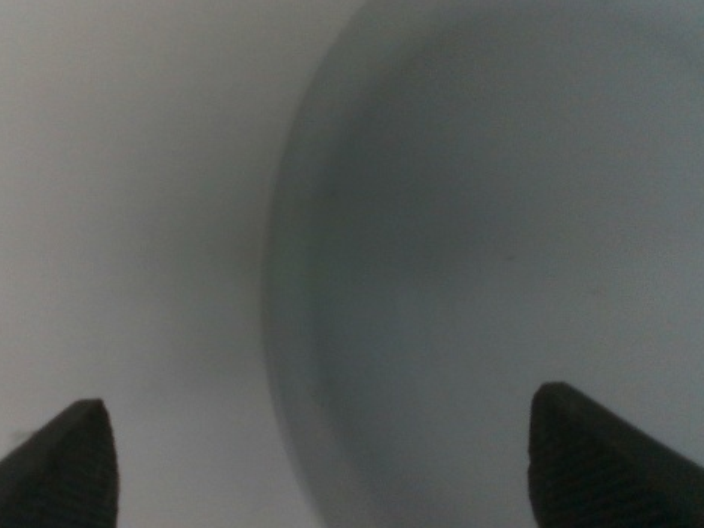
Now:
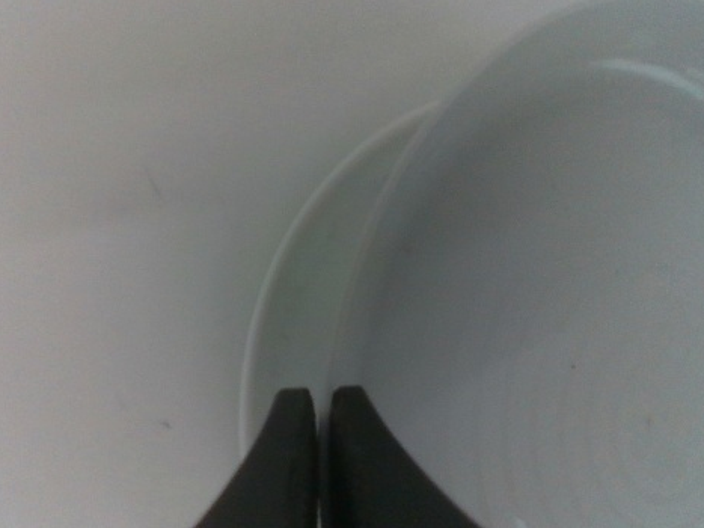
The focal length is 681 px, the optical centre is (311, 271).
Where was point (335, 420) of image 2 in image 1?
on the gripper
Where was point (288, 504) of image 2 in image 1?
on the gripper
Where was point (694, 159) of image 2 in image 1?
out of view
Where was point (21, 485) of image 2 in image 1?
out of view
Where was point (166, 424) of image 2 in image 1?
out of view
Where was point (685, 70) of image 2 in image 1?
out of view
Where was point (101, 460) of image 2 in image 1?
out of view
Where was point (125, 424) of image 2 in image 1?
out of view
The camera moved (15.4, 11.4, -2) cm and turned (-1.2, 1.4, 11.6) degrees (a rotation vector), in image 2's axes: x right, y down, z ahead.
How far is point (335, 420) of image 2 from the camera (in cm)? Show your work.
Same point in image 1: it moves with the camera, so can't triangulate
Estimated depth ≈ 10.3 cm
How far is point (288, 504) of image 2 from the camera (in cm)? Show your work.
Same point in image 1: it moves with the camera, so can't triangulate
Estimated depth ≈ 8.0 cm
